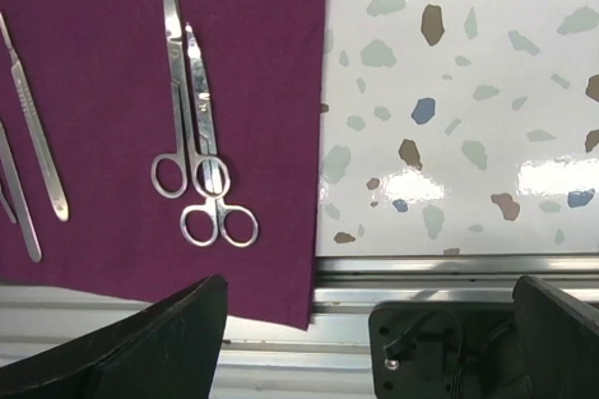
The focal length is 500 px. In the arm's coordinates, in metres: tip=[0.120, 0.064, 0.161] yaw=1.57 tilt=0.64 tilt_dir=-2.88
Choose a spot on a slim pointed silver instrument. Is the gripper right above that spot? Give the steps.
Slim pointed silver instrument: at (23, 89)
Spot straight below the gripper: (422, 190)
Gap right in the picture ≈ -0.258 m
Gap up in the picture ≈ 0.059 m
Picture right, in the arm's axes = (cos(yaw), sin(yaw)) = (cos(1.57), sin(1.57)) = (0.001, 1.000)
Picture up, in the arm's axes = (-sin(yaw), cos(yaw)) = (-1.000, 0.001)
Move = gap right * picture right + gap up * picture up = -0.258 * (0.001, 1.000) + 0.059 * (-1.000, 0.001) = (-0.059, -0.258) m
Target = tip + move = (0.120, 0.064) + (-0.059, -0.258) = (0.061, -0.194) m
Distance to move = sqrt((-0.059)^2 + (-0.258)^2) = 0.265 m
Lined up (within 0.02 m)? 0.265 >= 0.02, so no
